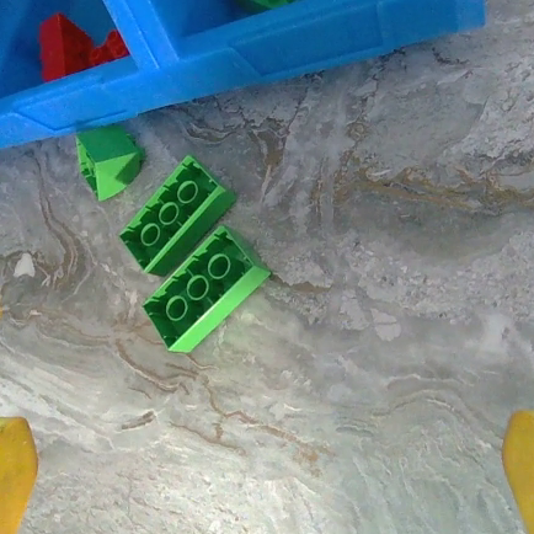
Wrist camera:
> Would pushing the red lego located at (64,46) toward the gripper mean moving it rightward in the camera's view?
Yes.
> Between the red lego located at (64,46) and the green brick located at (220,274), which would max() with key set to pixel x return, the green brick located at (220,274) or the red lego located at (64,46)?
The green brick.
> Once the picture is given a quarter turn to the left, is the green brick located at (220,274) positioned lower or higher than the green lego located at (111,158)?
Higher.
